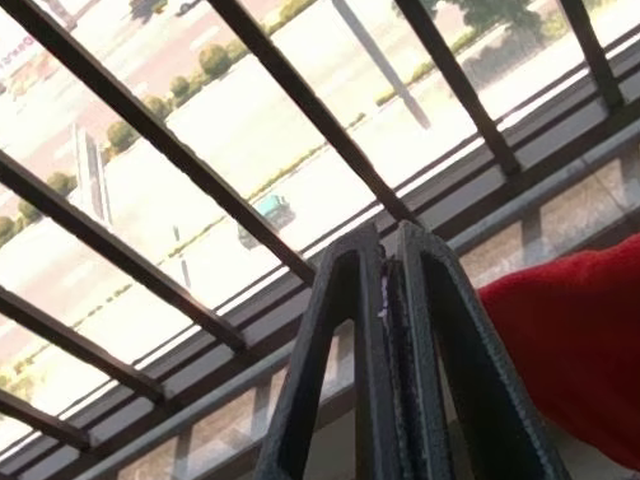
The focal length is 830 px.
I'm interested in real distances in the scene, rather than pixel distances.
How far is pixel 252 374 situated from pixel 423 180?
31.8 centimetres

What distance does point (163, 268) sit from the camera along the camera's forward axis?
931mm

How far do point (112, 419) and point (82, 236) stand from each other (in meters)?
0.329

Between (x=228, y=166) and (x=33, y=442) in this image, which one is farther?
(x=33, y=442)

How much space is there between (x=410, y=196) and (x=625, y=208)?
0.779 feet

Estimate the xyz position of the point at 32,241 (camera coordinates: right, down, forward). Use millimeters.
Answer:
(-298, 2, 851)

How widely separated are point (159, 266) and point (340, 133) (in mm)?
261

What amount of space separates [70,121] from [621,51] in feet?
1.953

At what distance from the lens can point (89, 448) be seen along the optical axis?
104.7 centimetres

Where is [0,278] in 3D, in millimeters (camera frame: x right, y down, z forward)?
(-340, 42, 871)

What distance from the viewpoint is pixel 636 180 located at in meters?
0.898

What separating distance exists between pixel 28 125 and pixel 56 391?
1.331 ft

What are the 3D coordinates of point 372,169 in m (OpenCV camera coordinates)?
(0.053, -0.071, 0.871)

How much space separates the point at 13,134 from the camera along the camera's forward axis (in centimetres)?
76.2

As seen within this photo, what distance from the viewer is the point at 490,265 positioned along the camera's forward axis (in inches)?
36.72

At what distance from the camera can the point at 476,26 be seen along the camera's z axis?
2.732 ft

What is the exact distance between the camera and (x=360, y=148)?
85.4 cm

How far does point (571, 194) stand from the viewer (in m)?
0.934

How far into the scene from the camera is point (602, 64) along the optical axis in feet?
2.814
